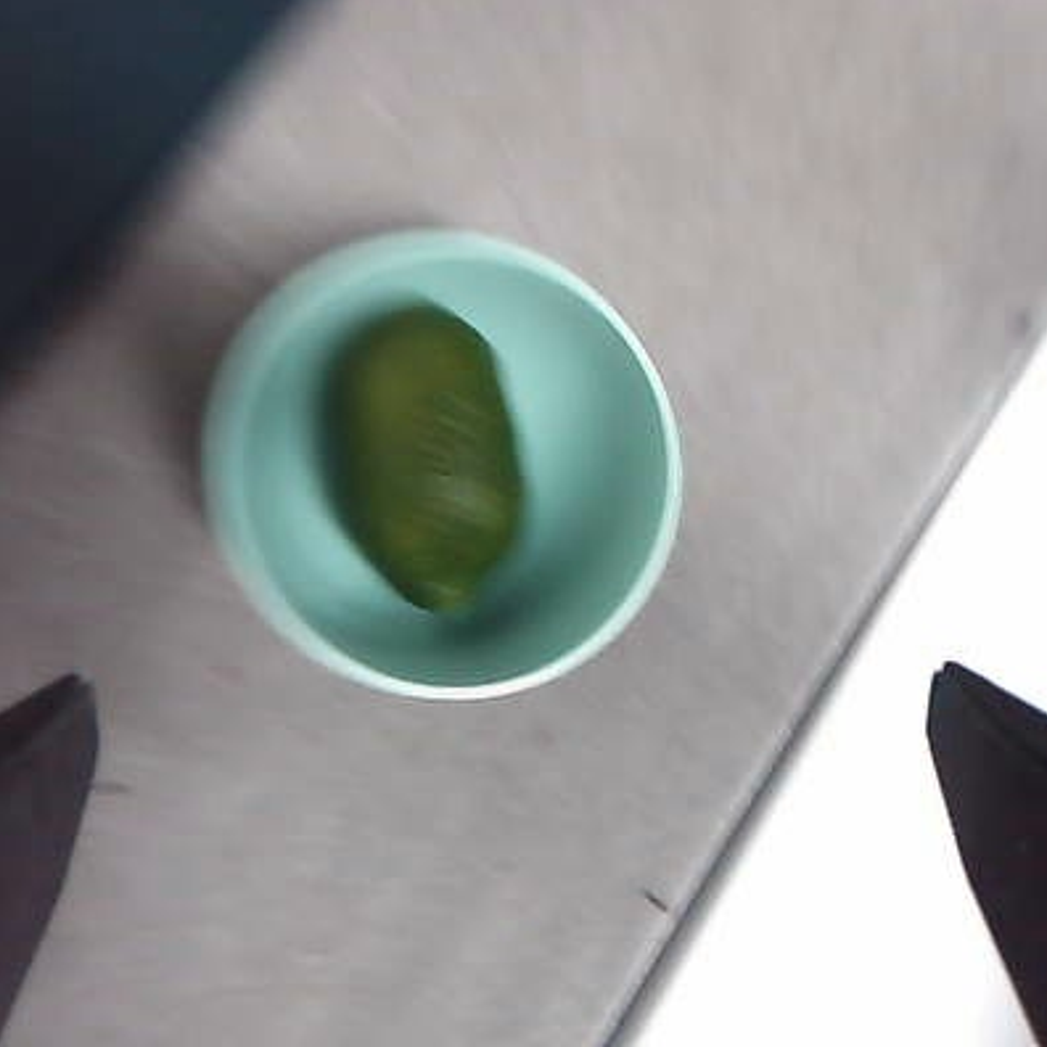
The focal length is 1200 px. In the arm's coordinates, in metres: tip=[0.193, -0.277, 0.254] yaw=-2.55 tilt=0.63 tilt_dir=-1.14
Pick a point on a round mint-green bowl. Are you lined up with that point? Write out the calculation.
Round mint-green bowl: pixel (588, 400)
Spot straight below the gripper: (433, 725)
Gap right in the picture: about 0.042 m
Gap up in the picture: about 0.090 m
Picture right, in the arm's axes = (cos(yaw), sin(yaw)) = (cos(-2.55), sin(-2.55)) = (-0.830, -0.558)
Picture up, in the arm's axes = (-sin(yaw), cos(yaw)) = (0.558, -0.830)
Move = gap right * picture right + gap up * picture up = 0.042 * (-0.830, -0.558) + 0.090 * (0.558, -0.830) = (0.015, -0.098) m
Goal = tip + move = (0.193, -0.277) + (0.015, -0.098) = (0.208, -0.375) m
Distance to move = sqrt(0.015^2 + (-0.098)^2) = 0.099 m
Lined up (within 0.02 m)? 0.099 >= 0.02, so no
